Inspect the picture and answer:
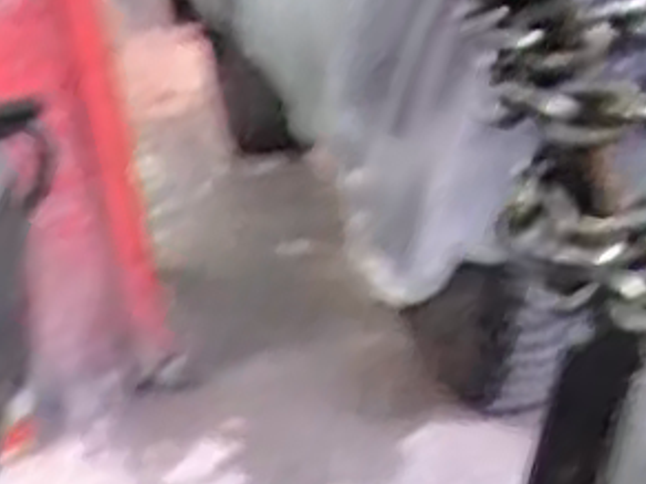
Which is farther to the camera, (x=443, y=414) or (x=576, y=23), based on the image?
(x=443, y=414)

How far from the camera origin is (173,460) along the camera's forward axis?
206.5 centimetres

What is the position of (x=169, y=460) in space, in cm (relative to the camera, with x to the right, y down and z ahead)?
(-23.4, 33.4, 206.0)

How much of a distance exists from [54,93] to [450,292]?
72.6 cm

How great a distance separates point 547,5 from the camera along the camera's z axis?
0.60m

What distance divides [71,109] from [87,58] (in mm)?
87

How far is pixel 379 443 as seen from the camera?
2.21 m

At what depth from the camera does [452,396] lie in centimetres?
211.7

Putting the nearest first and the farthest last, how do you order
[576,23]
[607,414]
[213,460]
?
[576,23], [607,414], [213,460]

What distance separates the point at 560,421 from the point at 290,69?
2341 mm

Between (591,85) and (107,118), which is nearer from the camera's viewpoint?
(591,85)

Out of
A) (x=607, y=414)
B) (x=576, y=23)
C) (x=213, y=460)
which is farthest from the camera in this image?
(x=213, y=460)

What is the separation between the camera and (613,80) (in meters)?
0.61

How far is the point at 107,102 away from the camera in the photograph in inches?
87.99

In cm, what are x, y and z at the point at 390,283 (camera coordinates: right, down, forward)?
(10.8, 6.7, 212.5)

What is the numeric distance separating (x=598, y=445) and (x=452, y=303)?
4.226 feet

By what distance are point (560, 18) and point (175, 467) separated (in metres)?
1.56

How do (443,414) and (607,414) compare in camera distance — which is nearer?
(607,414)

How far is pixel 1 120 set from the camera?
3.602ft

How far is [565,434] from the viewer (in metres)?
0.68

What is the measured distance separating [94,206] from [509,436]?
79.5cm

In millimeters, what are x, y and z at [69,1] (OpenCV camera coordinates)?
(-404, -386, 2158)

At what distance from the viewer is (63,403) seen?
231.0cm
